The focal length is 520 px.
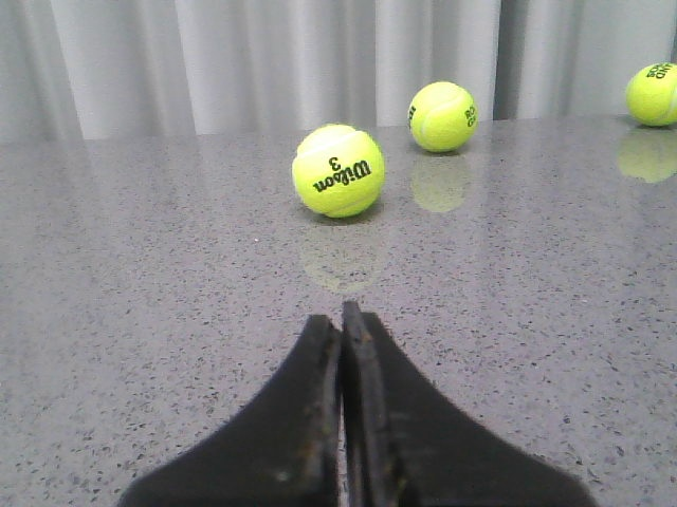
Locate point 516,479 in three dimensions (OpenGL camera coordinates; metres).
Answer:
(0.021, -0.029, -0.061)

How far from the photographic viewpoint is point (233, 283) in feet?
1.020

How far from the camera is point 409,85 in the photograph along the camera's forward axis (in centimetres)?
64.1

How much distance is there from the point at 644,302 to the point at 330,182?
20.0 centimetres

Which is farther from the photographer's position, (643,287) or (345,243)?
(345,243)

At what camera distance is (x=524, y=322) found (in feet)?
0.846

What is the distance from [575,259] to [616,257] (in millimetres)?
24

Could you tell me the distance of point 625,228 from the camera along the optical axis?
346 mm

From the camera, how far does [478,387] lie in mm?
218

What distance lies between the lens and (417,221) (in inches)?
14.91

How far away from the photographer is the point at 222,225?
1.288 ft

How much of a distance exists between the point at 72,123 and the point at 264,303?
1.702 ft

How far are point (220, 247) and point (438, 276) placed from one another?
15.1 centimetres

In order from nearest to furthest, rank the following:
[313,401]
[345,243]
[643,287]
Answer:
[313,401] → [643,287] → [345,243]

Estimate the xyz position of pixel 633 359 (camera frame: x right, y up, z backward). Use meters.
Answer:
(0.128, -0.057, -0.228)

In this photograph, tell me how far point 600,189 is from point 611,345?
21.0 centimetres

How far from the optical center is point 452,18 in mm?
618

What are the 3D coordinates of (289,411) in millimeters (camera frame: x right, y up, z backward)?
(-7, -27, -77)

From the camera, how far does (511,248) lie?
1.083ft

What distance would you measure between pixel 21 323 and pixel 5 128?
49.8 cm

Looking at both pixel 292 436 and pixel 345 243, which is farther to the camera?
pixel 345 243

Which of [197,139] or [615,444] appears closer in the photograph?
[615,444]

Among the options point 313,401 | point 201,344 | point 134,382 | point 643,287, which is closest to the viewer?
point 313,401
